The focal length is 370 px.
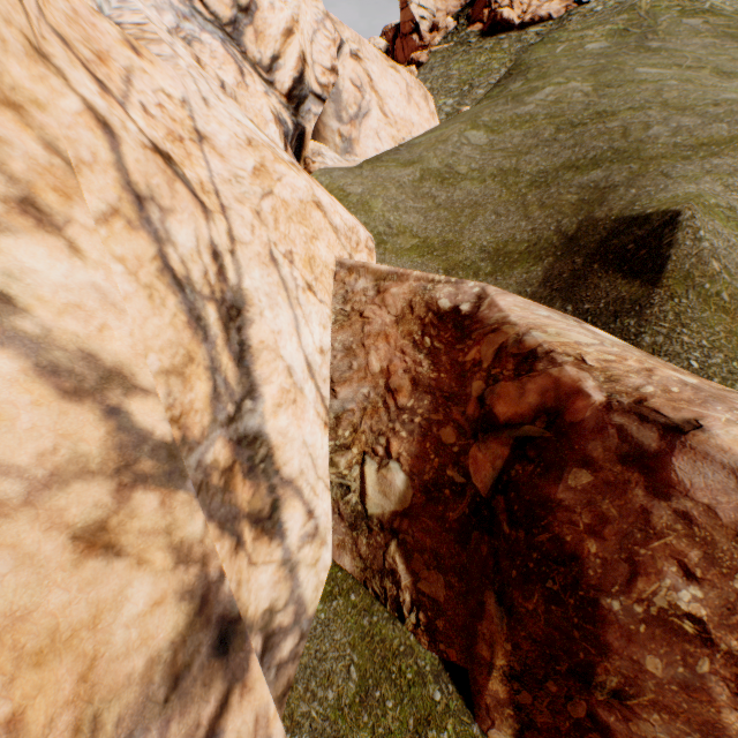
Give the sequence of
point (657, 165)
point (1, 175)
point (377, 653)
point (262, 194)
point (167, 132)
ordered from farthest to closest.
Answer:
point (657, 165) → point (262, 194) → point (167, 132) → point (377, 653) → point (1, 175)

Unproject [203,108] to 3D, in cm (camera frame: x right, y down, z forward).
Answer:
(-266, -418, 593)

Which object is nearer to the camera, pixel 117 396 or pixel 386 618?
pixel 117 396

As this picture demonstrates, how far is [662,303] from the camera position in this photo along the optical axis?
5176mm

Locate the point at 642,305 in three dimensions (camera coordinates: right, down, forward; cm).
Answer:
(396, -93, 534)

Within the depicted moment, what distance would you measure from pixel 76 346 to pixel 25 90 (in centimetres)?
195

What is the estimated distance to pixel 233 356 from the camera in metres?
4.67

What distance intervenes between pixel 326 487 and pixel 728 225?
732 cm

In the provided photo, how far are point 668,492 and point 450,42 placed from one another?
66.0 meters

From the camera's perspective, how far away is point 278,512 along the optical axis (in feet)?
15.6

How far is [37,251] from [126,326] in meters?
0.65

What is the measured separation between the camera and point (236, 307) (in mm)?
4957

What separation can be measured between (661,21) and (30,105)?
93.8ft

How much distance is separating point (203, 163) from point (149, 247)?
2.42 m

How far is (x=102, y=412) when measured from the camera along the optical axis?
2.27 meters

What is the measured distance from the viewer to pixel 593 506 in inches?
129

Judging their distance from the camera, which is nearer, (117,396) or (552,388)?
(117,396)

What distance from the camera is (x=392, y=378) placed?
609 cm

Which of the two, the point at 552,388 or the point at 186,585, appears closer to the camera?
the point at 186,585

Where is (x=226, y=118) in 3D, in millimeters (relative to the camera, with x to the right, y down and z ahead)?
(-2441, -4298, 6324)

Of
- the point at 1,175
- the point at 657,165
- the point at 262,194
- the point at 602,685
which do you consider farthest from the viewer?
the point at 657,165

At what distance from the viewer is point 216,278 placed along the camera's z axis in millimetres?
4602

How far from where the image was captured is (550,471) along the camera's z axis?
363cm
